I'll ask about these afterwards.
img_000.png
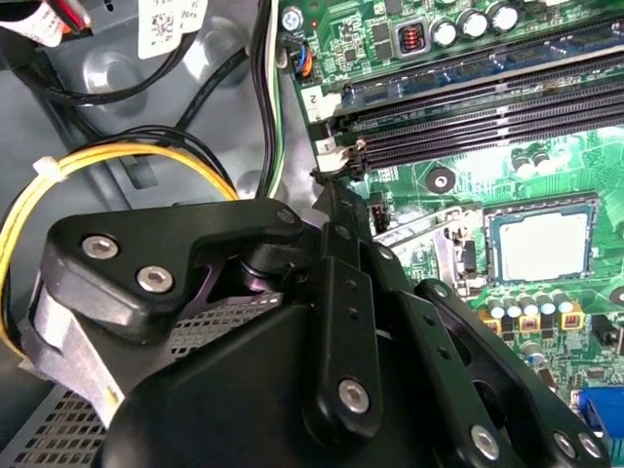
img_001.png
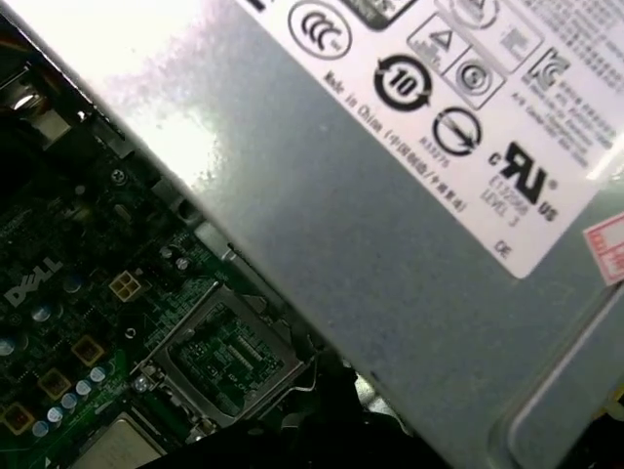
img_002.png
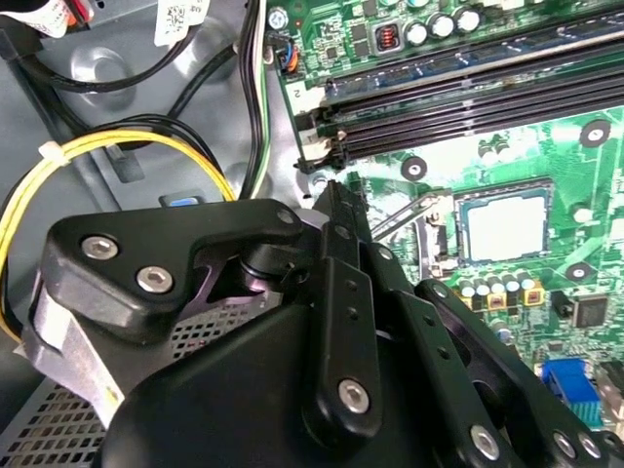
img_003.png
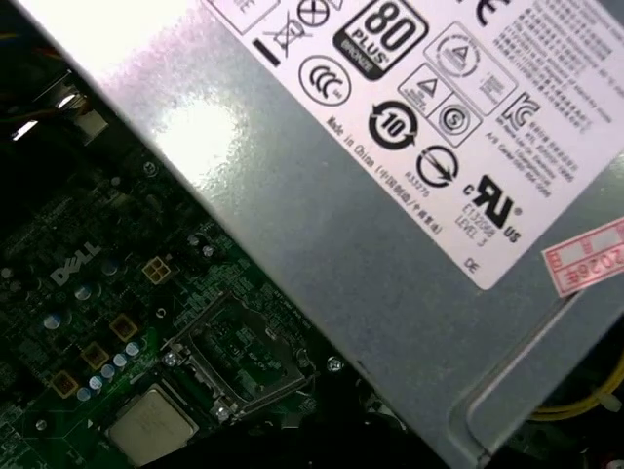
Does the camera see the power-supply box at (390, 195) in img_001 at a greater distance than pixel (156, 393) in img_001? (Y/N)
N
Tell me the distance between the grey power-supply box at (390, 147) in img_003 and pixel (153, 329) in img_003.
Approximately 16.8 centimetres
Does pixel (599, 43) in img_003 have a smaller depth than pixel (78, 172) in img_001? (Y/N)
Y
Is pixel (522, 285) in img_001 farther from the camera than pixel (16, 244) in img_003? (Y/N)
N
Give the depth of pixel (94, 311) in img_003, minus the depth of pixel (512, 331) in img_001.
14.3 centimetres
